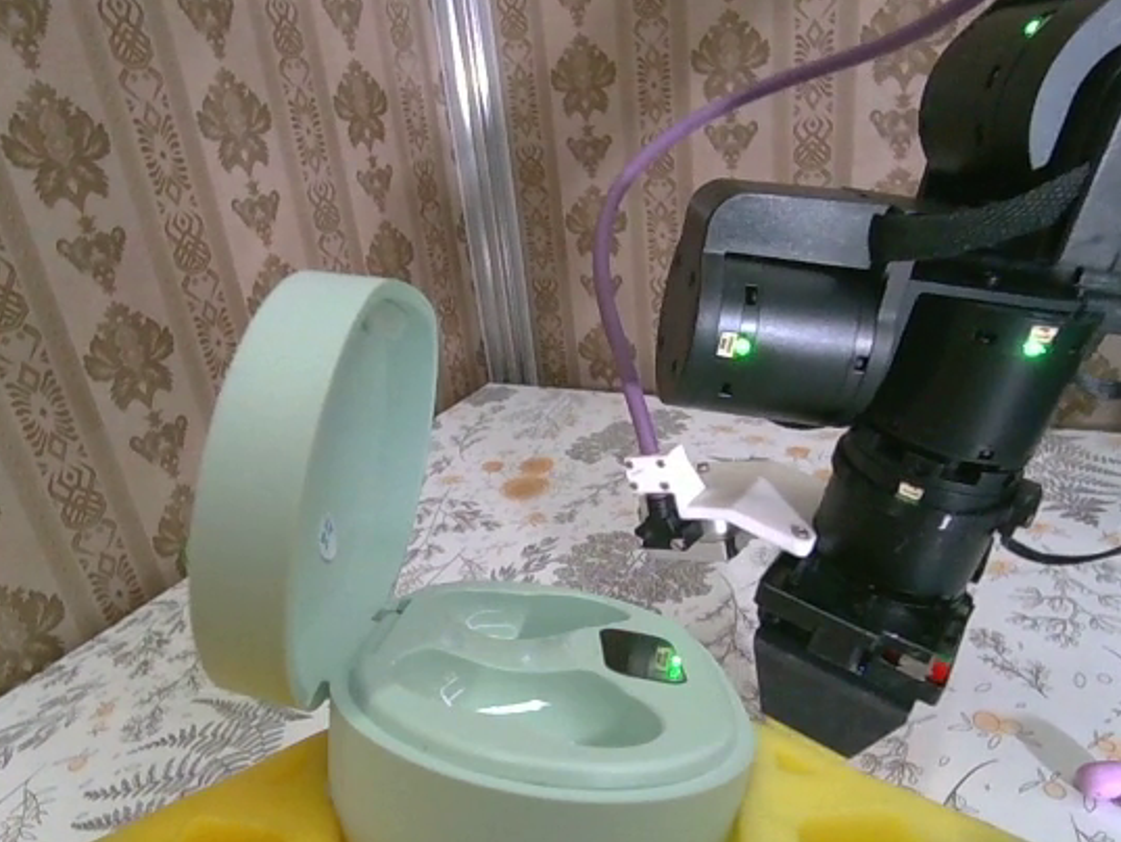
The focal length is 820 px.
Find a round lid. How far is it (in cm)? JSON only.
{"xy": [307, 494], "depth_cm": 7.1}
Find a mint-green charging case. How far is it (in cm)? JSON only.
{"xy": [539, 797], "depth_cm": 6.6}
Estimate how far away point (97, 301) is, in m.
0.53
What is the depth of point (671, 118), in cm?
73.7
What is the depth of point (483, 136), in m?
0.82
